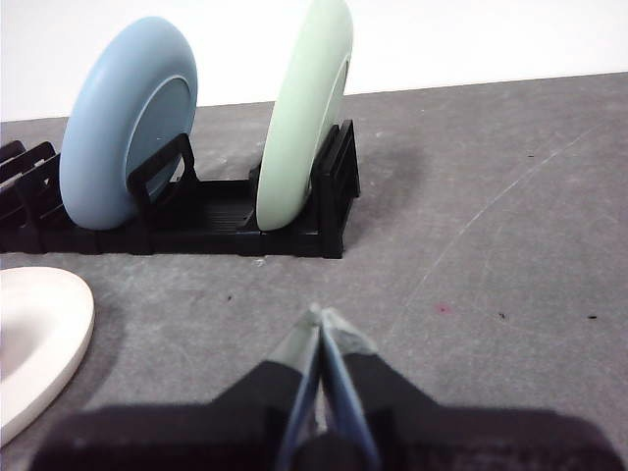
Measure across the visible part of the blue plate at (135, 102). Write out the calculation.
Real size: about 17.8 cm
Opposite edges: (66, 210), (183, 37)
Size in pixels = sqrt((183 - 66)^2 + (210 - 37)^2) = 209 px
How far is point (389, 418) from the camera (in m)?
0.061
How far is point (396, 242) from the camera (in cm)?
37.3
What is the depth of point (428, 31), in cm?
68.3
